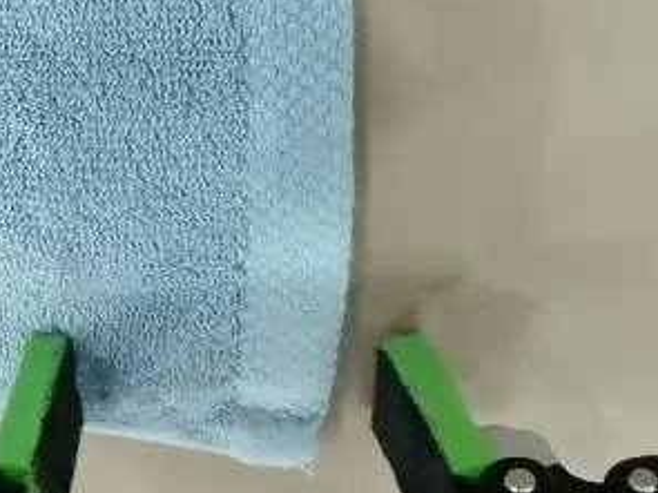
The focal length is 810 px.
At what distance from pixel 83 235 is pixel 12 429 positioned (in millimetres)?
38

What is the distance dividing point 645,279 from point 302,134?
2.81 inches

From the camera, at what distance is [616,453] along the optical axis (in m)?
0.169

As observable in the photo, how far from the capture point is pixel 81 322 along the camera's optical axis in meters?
0.147

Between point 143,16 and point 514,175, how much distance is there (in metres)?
0.067

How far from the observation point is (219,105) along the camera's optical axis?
12.8cm

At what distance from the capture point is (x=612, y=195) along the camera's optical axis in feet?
0.453

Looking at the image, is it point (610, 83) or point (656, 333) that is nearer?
point (610, 83)

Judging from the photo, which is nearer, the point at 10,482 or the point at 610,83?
the point at 10,482

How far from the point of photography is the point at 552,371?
15.6cm

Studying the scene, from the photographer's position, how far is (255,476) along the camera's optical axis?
167 millimetres

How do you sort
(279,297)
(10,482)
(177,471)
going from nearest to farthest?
(10,482) < (279,297) < (177,471)

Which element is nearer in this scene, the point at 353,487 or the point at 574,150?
the point at 574,150

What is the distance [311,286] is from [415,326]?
0.070ft

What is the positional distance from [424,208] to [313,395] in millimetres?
45

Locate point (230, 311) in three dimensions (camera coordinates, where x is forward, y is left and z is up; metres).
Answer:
(0.147, 0.018, -0.012)

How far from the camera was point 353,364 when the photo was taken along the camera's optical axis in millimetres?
153

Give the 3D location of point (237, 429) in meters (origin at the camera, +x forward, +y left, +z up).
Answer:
(0.160, 0.018, -0.037)

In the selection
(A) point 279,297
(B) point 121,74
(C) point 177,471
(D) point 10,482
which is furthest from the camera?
(C) point 177,471

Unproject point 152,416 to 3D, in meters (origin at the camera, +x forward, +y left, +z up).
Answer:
(0.158, 0.035, -0.035)

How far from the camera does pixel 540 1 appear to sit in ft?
0.397

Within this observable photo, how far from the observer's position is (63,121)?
0.128 m
